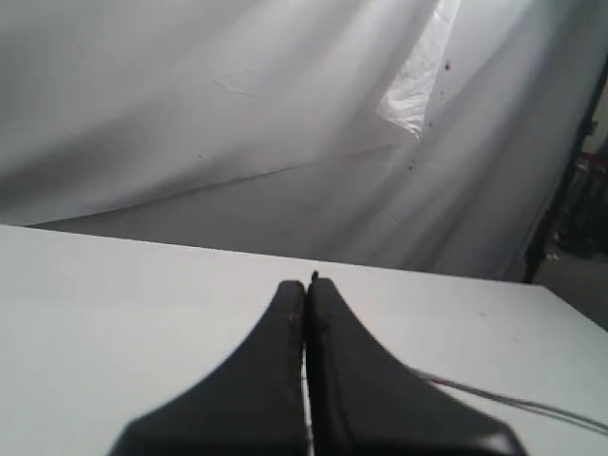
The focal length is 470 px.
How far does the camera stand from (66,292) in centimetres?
52.7

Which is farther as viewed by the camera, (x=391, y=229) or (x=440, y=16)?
(x=391, y=229)

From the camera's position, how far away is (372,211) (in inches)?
50.57

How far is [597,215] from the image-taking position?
2531mm

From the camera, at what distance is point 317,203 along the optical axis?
1178mm

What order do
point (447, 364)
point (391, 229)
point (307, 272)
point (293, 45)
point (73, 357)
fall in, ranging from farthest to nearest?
1. point (391, 229)
2. point (293, 45)
3. point (307, 272)
4. point (447, 364)
5. point (73, 357)

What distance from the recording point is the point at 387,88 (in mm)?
1133

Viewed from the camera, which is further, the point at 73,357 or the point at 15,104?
the point at 15,104

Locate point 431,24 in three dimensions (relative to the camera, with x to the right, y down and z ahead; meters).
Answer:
(0.304, -0.429, 1.107)

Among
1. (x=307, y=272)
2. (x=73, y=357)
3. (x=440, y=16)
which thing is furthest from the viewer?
(x=440, y=16)

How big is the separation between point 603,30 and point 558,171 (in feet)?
1.28

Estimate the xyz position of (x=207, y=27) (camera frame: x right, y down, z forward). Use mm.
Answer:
(-172, -326, 854)

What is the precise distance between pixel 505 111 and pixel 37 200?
1130 mm

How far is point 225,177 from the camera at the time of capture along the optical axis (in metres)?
1.01

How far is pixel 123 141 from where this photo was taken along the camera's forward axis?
2.868ft

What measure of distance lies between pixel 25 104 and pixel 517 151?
1.22 metres

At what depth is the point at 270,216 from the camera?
112.5 cm

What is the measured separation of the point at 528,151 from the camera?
1358 mm

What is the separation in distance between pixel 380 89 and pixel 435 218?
43.9cm

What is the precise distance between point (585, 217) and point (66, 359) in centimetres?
276.2

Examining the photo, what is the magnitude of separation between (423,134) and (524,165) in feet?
1.19

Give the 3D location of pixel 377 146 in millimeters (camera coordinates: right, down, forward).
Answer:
(191, -152, 1185)

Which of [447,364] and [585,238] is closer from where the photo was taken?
[447,364]
